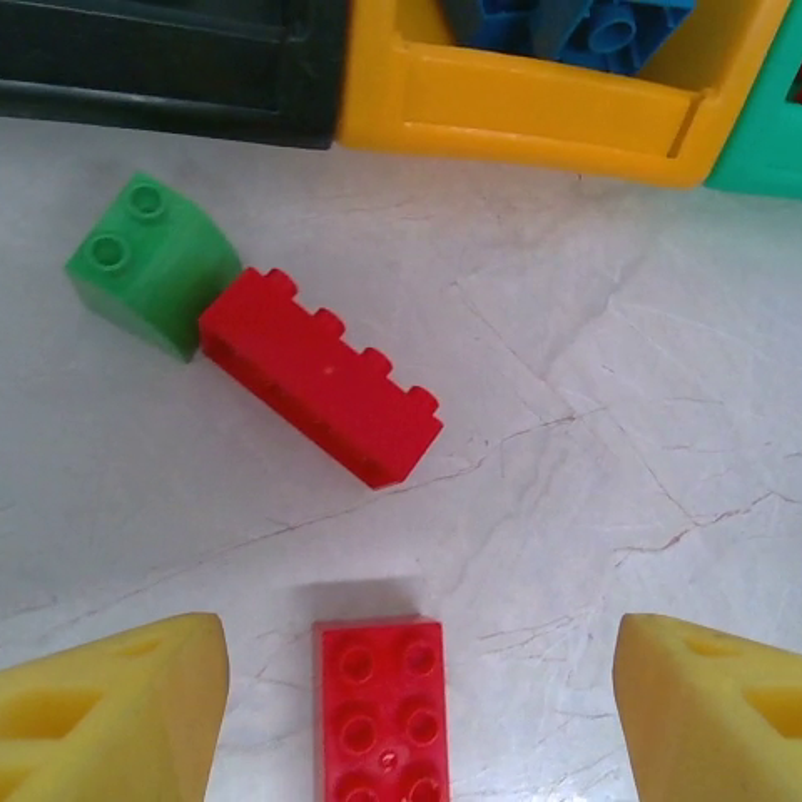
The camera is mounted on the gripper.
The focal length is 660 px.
Input: If a bug swapped left and right in a detector, which object would it wrongly call the right one, the green sloped brick near (156, 259) or the blue lego near (598, 34)?
Output: the green sloped brick
Input: When swapping the blue lego near (598, 34) and the green sloped brick near (156, 259), which object travels toward the left of the frame: the blue lego near (598, 34) or the green sloped brick near (156, 259)?
Output: the blue lego
Input: Viewing this photo on a small screen that starts at the top and scrolls down, which of the green sloped brick near (156, 259) or the blue lego near (598, 34) comes into view first?
Output: the blue lego
